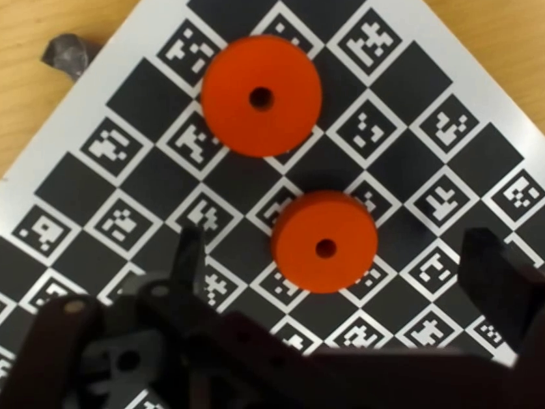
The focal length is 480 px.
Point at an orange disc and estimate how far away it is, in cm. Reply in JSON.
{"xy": [260, 85], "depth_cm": 14.2}
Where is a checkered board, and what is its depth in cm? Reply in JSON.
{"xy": [426, 144], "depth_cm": 16.2}
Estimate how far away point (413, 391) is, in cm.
8.6
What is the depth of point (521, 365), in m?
0.08
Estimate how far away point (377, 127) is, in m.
0.16
